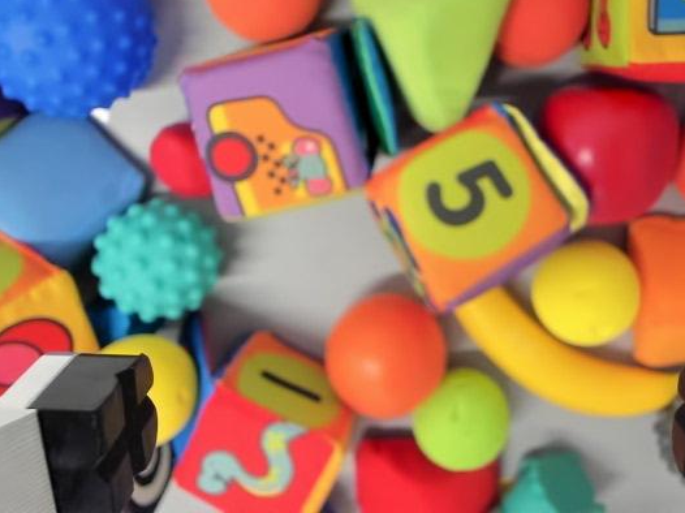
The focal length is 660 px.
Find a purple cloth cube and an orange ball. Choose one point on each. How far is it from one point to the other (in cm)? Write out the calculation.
Purple cloth cube: at (271, 123), depth ≈ 31.3 cm
Orange ball: at (386, 354), depth ≈ 36.8 cm
Difference across the image ≈ 13.3 cm
Depth difference = 36.8 - 31.3 = 5.5 cm
Straight-line distance = √(difference across the image² + depth difference²) = √(13.3² + 5.5²) = 14.4 cm
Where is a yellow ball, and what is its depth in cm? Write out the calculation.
Position in the image: (586, 292)
Opposite edges: (538, 318), (635, 269)
Span in pixels = √((635 - 538)² + (318 - 269)²) = 109 px
Real span ≈ 6.1 cm
Depth = focal length × real span / span in pixels = 660 × 6.1 / 109 = 36.9 cm
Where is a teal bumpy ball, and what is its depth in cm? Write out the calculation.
Position in the image: (156, 259)
Opposite edges: (118, 309), (194, 211)
Span in pixels = √((194 - 118)² + (309 - 211)²) = 124 px
Real span ≈ 6.7 cm
Depth = focal length × real span / span in pixels = 660 × 6.7 / 124 = 35.7 cm
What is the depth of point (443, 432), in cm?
38.9
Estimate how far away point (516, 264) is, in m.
0.315
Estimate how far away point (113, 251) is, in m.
0.360
